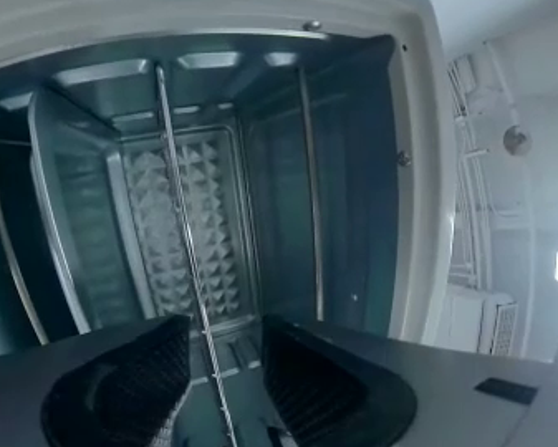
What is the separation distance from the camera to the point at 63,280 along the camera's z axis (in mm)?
89

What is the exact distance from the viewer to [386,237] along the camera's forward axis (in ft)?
0.447

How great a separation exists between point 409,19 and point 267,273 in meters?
0.303

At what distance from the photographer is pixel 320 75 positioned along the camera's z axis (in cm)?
14.1

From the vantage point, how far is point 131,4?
4.8 cm

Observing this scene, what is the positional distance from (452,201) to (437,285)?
0.047 meters

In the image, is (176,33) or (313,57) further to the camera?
(313,57)

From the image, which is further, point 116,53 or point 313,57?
point 313,57

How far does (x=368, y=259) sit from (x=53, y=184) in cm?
16.9

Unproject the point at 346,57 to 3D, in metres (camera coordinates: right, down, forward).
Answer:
(0.040, -0.087, 0.117)

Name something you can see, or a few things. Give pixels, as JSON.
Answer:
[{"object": "wire rack", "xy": [186, 249]}]

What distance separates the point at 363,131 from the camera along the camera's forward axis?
0.425 ft

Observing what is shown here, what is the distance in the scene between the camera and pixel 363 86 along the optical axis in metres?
0.119

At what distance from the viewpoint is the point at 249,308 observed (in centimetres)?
38.1

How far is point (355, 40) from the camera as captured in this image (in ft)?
0.315

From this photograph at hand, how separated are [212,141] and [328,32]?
242 millimetres

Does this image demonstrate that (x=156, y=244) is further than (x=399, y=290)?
Yes

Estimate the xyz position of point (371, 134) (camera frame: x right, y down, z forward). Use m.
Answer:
(0.050, -0.045, 0.126)
